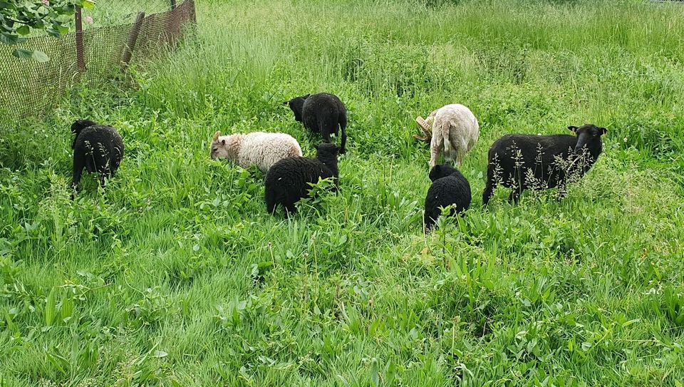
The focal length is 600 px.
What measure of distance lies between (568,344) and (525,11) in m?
12.2

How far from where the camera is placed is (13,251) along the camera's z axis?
488 cm

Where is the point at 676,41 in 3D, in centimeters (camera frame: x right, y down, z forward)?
(648, -294, 1154)

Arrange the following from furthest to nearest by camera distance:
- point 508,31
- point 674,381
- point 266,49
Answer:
point 508,31
point 266,49
point 674,381

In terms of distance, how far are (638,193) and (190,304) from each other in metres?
4.35

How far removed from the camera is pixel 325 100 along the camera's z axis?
7.46 metres

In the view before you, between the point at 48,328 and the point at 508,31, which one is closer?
the point at 48,328

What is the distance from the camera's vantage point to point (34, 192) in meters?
5.87

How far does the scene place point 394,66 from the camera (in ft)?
32.1

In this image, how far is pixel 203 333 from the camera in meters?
4.03

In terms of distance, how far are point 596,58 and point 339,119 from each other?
5809mm

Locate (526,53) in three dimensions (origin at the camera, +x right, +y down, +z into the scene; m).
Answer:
(3.46, -2.63, 11.15)

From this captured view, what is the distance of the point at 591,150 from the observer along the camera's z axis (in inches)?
247

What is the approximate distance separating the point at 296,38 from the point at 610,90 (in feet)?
18.4

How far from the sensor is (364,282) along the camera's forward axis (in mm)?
4633

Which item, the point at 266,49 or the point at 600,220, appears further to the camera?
the point at 266,49

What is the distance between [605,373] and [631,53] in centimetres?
920

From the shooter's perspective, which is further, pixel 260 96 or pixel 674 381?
pixel 260 96

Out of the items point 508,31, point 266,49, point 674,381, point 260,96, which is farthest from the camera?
point 508,31

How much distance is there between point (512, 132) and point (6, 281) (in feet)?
20.4

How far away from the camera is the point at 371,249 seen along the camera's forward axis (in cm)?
520

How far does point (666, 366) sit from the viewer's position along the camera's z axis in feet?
12.2

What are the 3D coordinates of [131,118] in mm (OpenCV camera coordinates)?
(-2716, -965, 7680)
